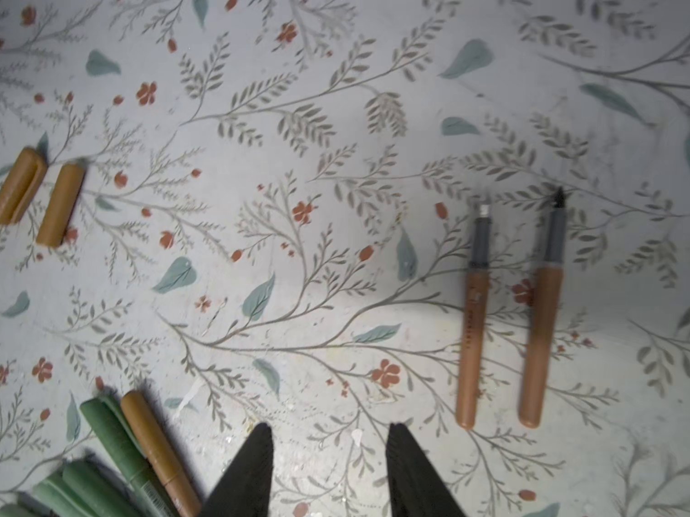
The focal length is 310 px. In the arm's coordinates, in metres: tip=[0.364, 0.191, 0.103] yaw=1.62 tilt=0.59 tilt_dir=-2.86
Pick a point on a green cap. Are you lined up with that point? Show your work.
Green cap: pixel (88, 484)
Spot straight below the gripper: (358, 375)
Offset right in the picture ≈ -0.174 m
Offset up in the picture ≈ -0.070 m
Picture right, in the arm's axes = (cos(yaw), sin(yaw)) = (cos(1.62), sin(1.62)) = (-0.049, 0.999)
Picture up, in the arm's axes = (-sin(yaw), cos(yaw)) = (-0.999, -0.049)
Move = offset right × picture right + offset up × picture up = -0.174 × (-0.049, 0.999) + (-0.070) × (-0.999, -0.049) = (0.078, -0.170) m
New position = tip + move = (0.364, 0.191) + (0.078, -0.170) = (0.442, 0.021) m
Distance to move = √(0.078² + (-0.170)²) = 0.187 m
Lined up (within 0.02 m)? 0.187 ≥ 0.02, so no
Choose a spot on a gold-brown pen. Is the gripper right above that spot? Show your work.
Gold-brown pen: pixel (549, 274)
Spot straight below the gripper: (358, 375)
Offset right in the picture ≈ 0.103 m
Offset up in the picture ≈ 0.055 m
Picture right, in the arm's axes = (cos(yaw), sin(yaw)) = (cos(1.62), sin(1.62)) = (-0.049, 0.999)
Picture up, in the arm's axes = (-sin(yaw), cos(yaw)) = (-0.999, -0.049)
Move = offset right × picture right + offset up × picture up = 0.103 × (-0.049, 0.999) + 0.055 × (-0.999, -0.049) = (-0.060, 0.100) m
New position = tip + move = (0.364, 0.191) + (-0.060, 0.100) = (0.304, 0.291) m
Distance to move = √((-0.060)² + 0.100²) = 0.117 m
Lined up (within 0.02 m)? 0.117 ≥ 0.02, so no
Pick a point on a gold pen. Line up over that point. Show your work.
Gold pen: pixel (152, 438)
Spot straight below the gripper: (358, 375)
Offset right in the picture ≈ -0.129 m
Offset up in the picture ≈ -0.040 m
Picture right, in the arm's axes = (cos(yaw), sin(yaw)) = (cos(1.62), sin(1.62)) = (-0.049, 0.999)
Picture up, in the arm's axes = (-sin(yaw), cos(yaw)) = (-0.999, -0.049)
Move = offset right × picture right + offset up × picture up = -0.129 × (-0.049, 0.999) + (-0.040) × (-0.999, -0.049) = (0.046, -0.127) m
New position = tip + move = (0.364, 0.191) + (0.046, -0.127) = (0.410, 0.064) m
Distance to move = √(0.046² + (-0.127)²) = 0.135 m
Lined up before moving (within 0.02 m)? 0.135 ≥ 0.02, so no
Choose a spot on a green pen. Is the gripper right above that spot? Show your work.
Green pen: pixel (100, 410)
Spot straight below the gripper: (358, 375)
Offset right in the picture ≈ -0.168 m
Offset up in the picture ≈ -0.026 m
Picture right, in the arm's axes = (cos(yaw), sin(yaw)) = (cos(1.62), sin(1.62)) = (-0.049, 0.999)
Picture up, in the arm's axes = (-sin(yaw), cos(yaw)) = (-0.999, -0.049)
Move = offset right × picture right + offset up × picture up = -0.168 × (-0.049, 0.999) + (-0.026) × (-0.999, -0.049) = (0.034, -0.167) m
New position = tip + move = (0.364, 0.191) + (0.034, -0.167) = (0.398, 0.024) m
Distance to move = √(0.034² + (-0.167)²) = 0.170 m
Lined up (within 0.02 m)? 0.170 ≥ 0.02, so no
